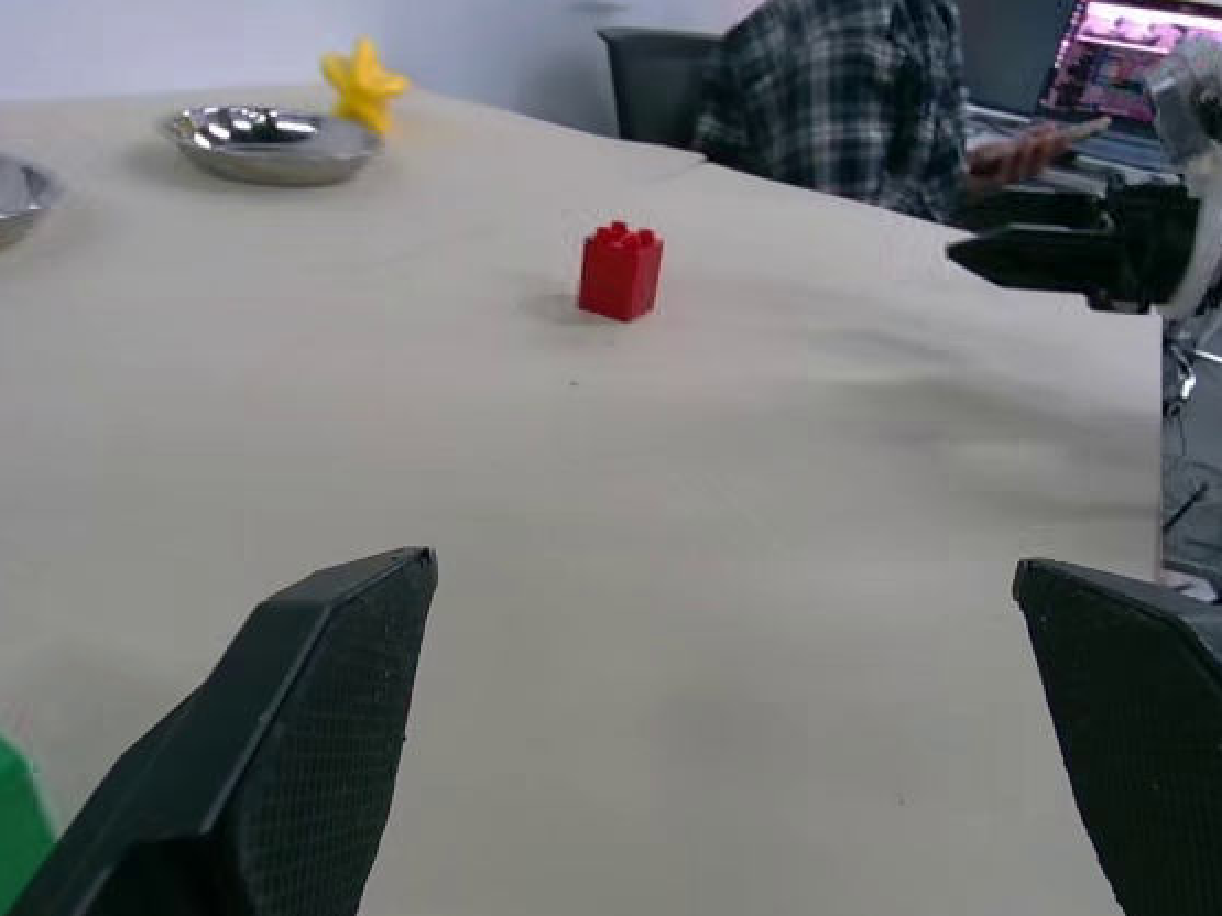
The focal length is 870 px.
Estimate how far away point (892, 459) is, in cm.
37.3
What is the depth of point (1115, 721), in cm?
8.1
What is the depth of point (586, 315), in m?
0.460
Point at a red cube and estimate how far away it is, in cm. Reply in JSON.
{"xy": [619, 274], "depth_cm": 44.9}
